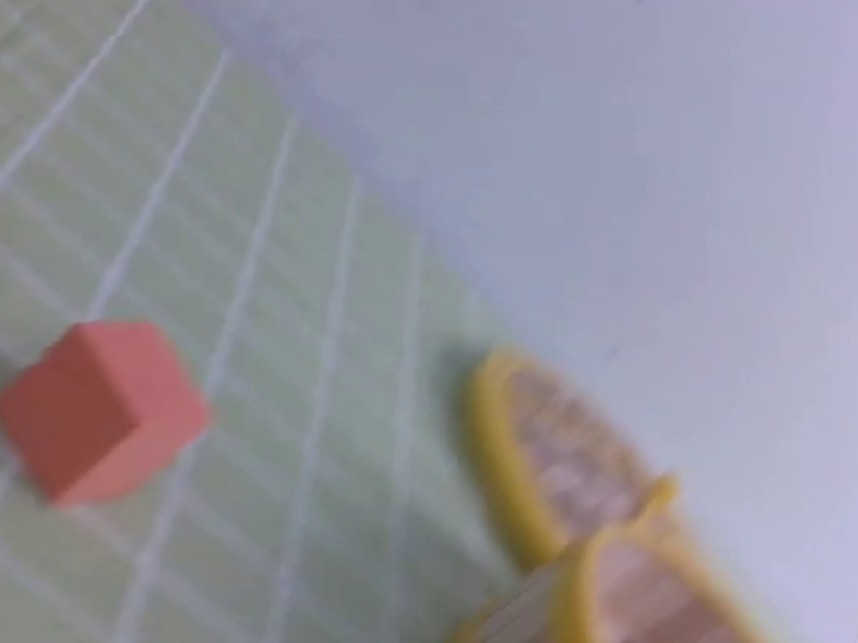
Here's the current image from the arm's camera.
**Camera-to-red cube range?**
Approximately 35.0 cm.

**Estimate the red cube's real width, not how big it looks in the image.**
Approximately 5.0 cm.

